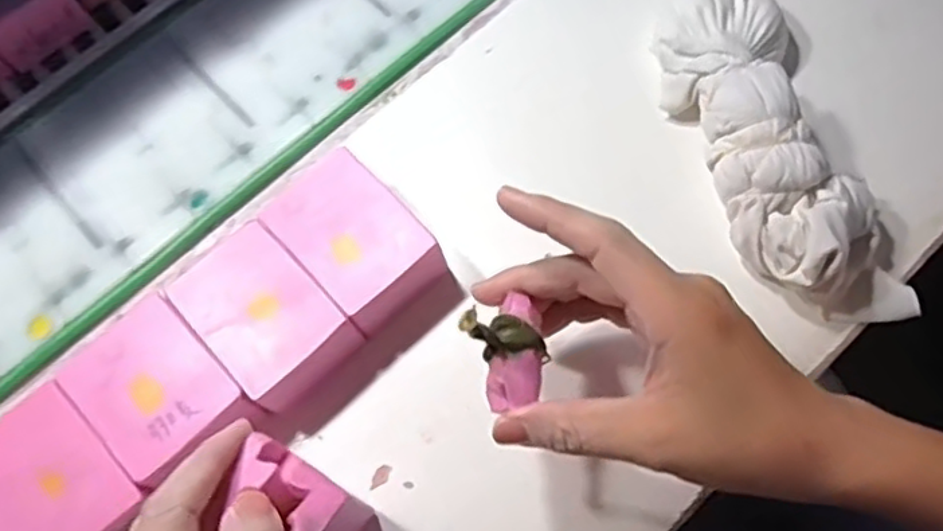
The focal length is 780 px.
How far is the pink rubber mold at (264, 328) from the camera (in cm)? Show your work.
Edges: (207, 252), (319, 381)
True size ≈ 7.8 cm
Size in the image = √((319 - 207)² + (381 - 252)²) = 171 px
Distance = focal length · true size / size in the image = 780 · 7.8 / 171 = 35.6 cm
